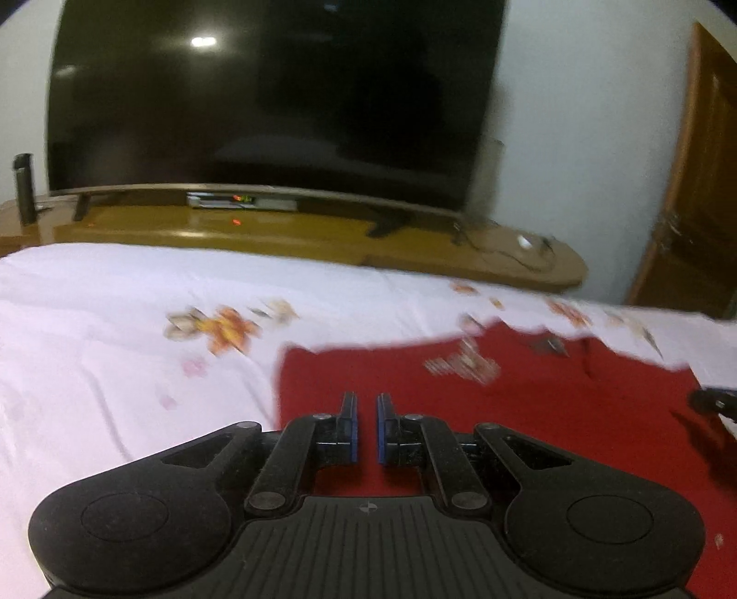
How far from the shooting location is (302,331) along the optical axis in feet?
0.847

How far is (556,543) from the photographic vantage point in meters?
0.043

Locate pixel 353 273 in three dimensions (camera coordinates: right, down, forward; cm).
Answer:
(-1.6, -4.7, 35.7)

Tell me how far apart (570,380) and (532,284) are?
0.514 m

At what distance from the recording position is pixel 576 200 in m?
1.051

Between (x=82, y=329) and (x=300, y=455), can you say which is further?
(x=82, y=329)

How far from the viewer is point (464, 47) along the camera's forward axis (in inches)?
22.32

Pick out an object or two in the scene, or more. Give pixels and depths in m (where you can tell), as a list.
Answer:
- set-top box [240,201]: 0.743 m
- white floral bed sheet [115,346]: 0.198 m
- large dark TV [277,101]: 0.619 m
- wooden cabinet [323,234]: 0.698 m
- small red garment [530,415]: 0.209 m
- wooden door [700,184]

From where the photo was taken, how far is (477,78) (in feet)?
2.001

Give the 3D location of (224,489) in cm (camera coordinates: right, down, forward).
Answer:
(-3.1, 3.7, 6.4)

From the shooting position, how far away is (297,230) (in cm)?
70.2

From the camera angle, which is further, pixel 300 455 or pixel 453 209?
pixel 453 209

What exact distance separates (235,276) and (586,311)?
433 millimetres

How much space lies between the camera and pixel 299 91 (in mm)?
613

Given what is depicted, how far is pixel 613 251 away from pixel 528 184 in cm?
53.6

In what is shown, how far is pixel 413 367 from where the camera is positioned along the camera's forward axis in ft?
0.793

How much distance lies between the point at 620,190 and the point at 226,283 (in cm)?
142.0

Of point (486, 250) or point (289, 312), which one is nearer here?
point (289, 312)
